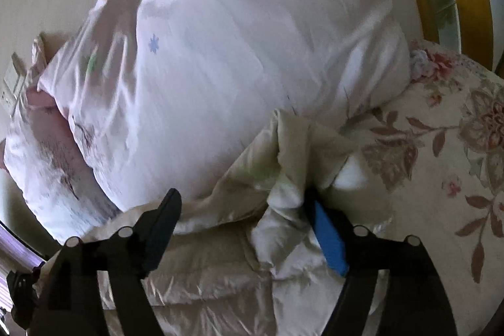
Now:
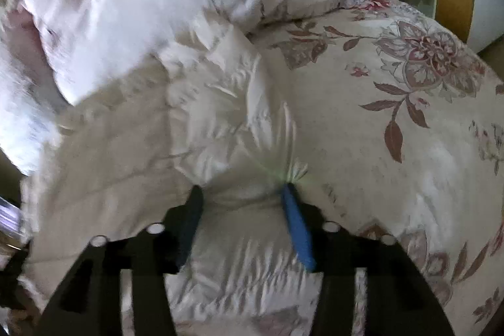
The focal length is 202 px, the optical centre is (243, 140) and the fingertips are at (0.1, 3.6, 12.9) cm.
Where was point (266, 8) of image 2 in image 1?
[351, 108]
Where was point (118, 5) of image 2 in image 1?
[162, 112]
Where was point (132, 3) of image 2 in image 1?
[182, 111]
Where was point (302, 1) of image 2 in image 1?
[385, 89]
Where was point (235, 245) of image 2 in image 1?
out of view
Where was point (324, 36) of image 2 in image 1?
[411, 135]
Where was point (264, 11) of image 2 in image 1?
[349, 112]
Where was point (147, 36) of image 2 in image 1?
[211, 156]
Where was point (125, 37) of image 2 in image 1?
[180, 156]
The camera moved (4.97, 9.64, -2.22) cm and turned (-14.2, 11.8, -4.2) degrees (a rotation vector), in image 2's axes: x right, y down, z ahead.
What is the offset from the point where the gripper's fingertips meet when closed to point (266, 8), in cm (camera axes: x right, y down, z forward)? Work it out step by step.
In image 1: (351, 108)
Lens distortion: too large to triangulate
Depth ≈ 22.3 cm
Right of the camera ≈ 2.9 cm
Down from the camera ≈ -17.4 cm
Offset = (right, down, depth) − fingertips = (2.9, -17.4, 22.3) − (0.1, 3.6, 12.9) = (2.8, -21.0, 9.4) cm
Would closing now pinch that exact spot? no
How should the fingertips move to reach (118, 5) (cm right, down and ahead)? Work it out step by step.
In image 1: (162, 112)
Lens distortion: too large to triangulate
Depth ≈ 17.6 cm
Right of the camera ≈ -16.0 cm
Down from the camera ≈ -17.2 cm
Offset = (right, down, depth) − fingertips = (-16.0, -17.2, 17.6) − (0.1, 3.6, 12.9) = (-16.1, -20.8, 4.7) cm
Would closing now pinch that exact spot? no
